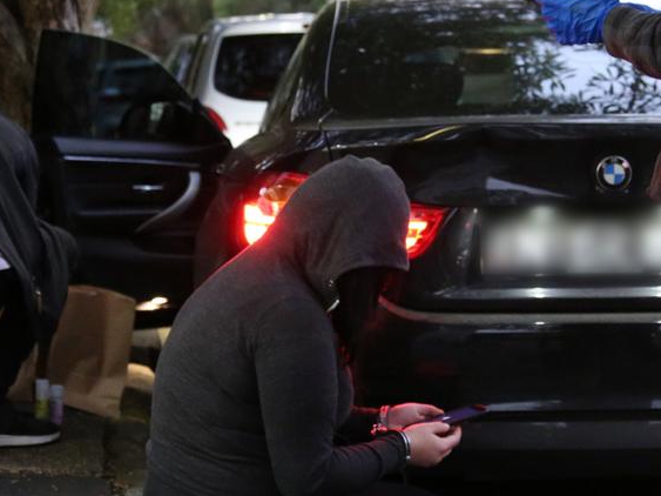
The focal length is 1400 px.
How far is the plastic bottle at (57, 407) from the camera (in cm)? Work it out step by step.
Edges: (56, 384), (56, 424)
Real size: about 15.0 cm
Size in the image = 424 - 384 = 40 px
Distance = focal length * real size / size in the image = 1400 * 15.0 / 40 = 525.0 cm
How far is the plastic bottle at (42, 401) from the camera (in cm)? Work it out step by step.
Edges: (42, 378), (42, 419)
Real size: about 15.0 cm
Size in the image = 419 - 378 = 41 px
Distance = focal length * real size / size in the image = 1400 * 15.0 / 41 = 512.2 cm
